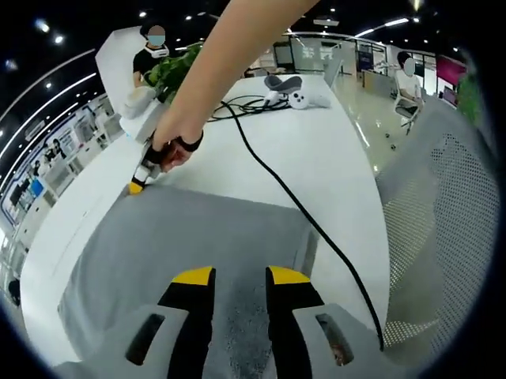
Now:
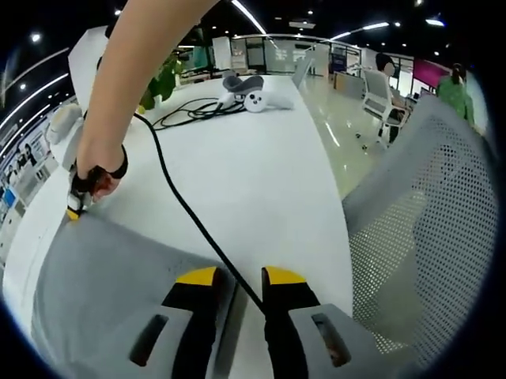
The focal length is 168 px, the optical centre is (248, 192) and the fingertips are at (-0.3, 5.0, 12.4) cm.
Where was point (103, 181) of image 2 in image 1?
[174, 154]
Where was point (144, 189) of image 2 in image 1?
[209, 169]
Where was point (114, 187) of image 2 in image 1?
[185, 159]
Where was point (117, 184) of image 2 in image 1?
[188, 157]
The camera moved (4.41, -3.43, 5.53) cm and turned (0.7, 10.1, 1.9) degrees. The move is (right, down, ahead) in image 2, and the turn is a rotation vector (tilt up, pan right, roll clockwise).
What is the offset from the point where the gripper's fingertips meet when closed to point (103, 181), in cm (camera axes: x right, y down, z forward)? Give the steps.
Match in image 1: (174, 154)
Lens distortion: too large to triangulate
Depth by eye ≈ 17.8 cm
Right of the camera ≈ -21.1 cm
Down from the camera ≈ -1.5 cm
From the fingertips = (right, down, depth) - fingertips = (-21.1, -1.5, 17.8) - (-0.3, 5.0, 12.4) = (-20.8, -6.5, 5.4) cm
Between the fingers? no
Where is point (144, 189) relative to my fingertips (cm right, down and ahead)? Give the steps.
Match in image 1: (209, 169)
Lens distortion: too large to triangulate
Depth by eye ≈ 22.6 cm
Right of the camera ≈ -16.2 cm
Down from the camera ≈ -0.5 cm
From the fingertips = (right, down, depth) - fingertips = (-16.2, -0.5, 22.6) - (-0.3, 5.0, 12.4) = (-15.9, -5.5, 10.2) cm
Between the fingers? no
